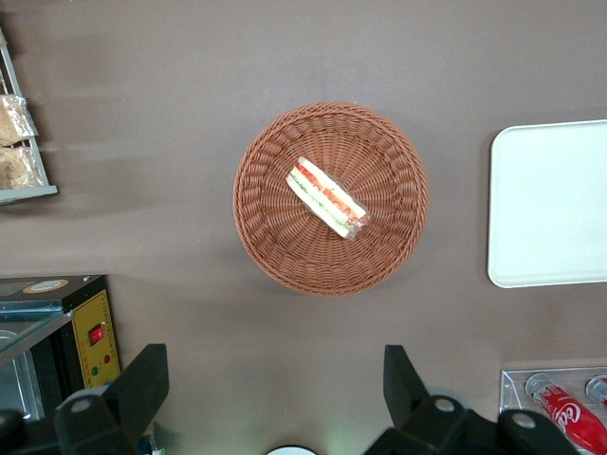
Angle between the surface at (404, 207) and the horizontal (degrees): 59 deg
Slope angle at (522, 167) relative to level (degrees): 1 deg
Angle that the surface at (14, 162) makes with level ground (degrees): 16 deg
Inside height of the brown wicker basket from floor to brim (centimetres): 4.6 cm
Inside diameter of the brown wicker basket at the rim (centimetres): 27.2 cm
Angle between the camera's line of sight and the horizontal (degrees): 79 deg
